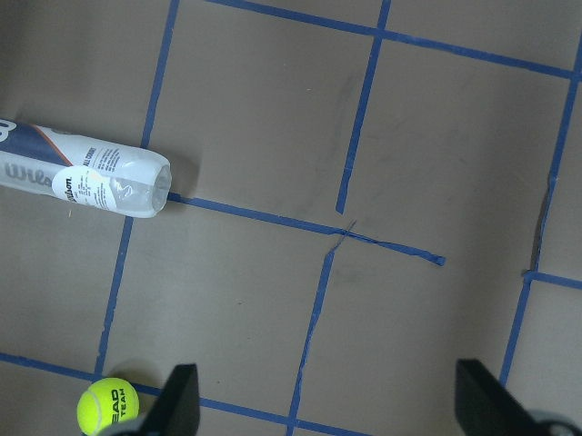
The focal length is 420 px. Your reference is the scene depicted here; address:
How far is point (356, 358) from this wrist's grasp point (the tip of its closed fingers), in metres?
0.374

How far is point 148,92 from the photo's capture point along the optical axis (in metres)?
0.503

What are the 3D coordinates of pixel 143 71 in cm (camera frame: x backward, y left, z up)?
(-50.2, 17.7, 17.7)

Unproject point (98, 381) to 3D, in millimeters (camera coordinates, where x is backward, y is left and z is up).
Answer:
(-518, 238, -199)

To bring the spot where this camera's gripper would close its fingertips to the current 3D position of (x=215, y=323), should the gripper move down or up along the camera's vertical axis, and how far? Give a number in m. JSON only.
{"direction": "down", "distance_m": 0.069}

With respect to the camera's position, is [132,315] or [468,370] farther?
[132,315]

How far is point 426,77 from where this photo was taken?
495mm

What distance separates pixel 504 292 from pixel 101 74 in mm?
548

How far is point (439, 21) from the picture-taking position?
492mm

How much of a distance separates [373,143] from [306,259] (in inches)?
6.23

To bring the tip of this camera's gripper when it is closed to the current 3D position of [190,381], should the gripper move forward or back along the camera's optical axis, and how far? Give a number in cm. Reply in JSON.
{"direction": "back", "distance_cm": 2.6}

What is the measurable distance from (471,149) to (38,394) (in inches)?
23.88

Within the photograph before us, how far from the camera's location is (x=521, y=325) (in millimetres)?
506

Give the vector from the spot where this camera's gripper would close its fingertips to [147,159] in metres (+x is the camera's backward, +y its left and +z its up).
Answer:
(-0.284, 0.164, 0.121)

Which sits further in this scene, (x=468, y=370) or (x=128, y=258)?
(x=128, y=258)

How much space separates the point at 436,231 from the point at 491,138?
4.97 inches

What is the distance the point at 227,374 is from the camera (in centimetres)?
51.5

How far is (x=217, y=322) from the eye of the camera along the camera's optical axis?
1.682ft

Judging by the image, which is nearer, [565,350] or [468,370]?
[468,370]

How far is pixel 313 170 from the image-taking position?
50.3cm

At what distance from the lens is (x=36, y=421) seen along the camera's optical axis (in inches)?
20.59

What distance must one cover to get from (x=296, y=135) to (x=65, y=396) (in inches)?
16.91

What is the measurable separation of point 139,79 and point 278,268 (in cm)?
28.0

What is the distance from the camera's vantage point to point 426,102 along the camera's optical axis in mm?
496

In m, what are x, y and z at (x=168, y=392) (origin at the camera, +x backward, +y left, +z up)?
(-0.124, 0.036, -0.051)
